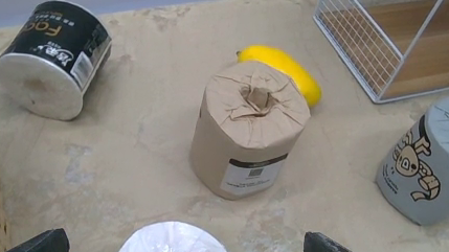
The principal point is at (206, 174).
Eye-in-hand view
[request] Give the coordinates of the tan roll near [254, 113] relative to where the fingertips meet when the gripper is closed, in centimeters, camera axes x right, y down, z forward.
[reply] (5.4, -8.3, 24.2)
